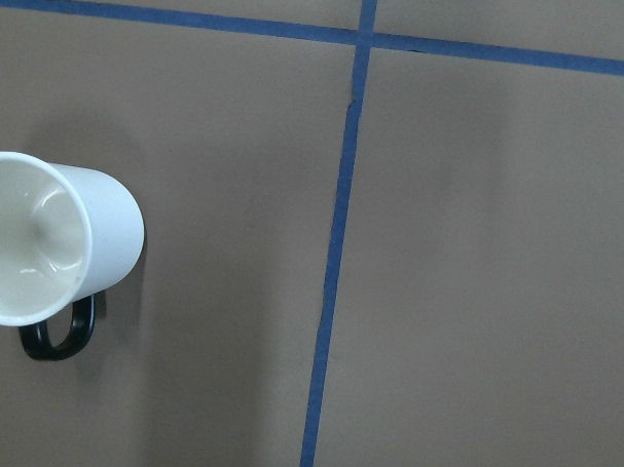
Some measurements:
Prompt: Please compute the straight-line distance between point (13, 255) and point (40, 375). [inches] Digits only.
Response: 3.9

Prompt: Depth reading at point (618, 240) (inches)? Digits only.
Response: 13.1

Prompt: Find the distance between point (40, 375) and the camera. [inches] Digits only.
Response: 14.2

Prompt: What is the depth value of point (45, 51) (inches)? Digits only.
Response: 13.5

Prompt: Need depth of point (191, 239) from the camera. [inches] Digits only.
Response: 13.7

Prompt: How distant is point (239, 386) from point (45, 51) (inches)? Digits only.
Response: 11.1

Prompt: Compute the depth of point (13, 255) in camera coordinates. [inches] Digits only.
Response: 12.9

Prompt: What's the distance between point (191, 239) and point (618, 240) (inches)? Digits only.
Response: 11.9

